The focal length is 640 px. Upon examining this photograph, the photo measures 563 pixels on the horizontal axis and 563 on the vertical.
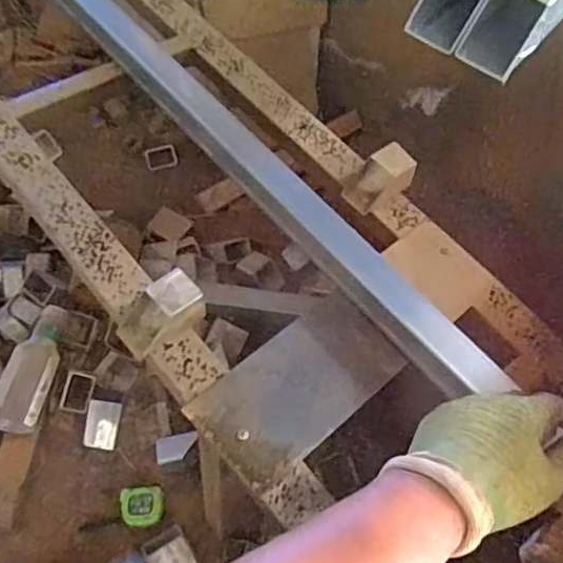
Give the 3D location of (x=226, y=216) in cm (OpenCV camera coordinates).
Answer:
(-10.3, -12.1, 121.0)

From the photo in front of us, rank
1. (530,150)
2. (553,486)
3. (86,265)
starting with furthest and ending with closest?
(530,150)
(86,265)
(553,486)

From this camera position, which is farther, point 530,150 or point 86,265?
point 530,150

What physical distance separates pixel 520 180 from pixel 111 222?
723 mm

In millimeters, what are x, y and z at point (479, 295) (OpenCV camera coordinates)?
(212, 15, 672)

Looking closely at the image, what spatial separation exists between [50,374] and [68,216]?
1.273 feet

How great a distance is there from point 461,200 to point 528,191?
0.507 ft

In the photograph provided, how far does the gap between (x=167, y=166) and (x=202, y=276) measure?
0.932 feet

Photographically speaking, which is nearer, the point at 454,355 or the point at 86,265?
the point at 454,355

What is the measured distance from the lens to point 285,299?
115.9 cm

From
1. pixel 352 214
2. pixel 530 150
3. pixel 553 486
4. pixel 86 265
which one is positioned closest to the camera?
pixel 553 486

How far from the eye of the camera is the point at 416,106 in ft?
3.993

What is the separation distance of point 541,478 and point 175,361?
33.4cm

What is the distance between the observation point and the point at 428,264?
0.687m

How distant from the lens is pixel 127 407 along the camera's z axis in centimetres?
102.0

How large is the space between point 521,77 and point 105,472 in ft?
2.970

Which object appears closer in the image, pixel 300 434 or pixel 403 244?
pixel 300 434

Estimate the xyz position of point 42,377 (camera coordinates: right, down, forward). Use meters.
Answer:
(-0.361, 0.146, 0.974)

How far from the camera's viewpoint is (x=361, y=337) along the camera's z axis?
62.0 centimetres

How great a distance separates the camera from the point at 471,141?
3.836 ft

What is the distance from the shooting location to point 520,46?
430 mm

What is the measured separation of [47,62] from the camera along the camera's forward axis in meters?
1.402

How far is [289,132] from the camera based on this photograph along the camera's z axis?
78.7cm
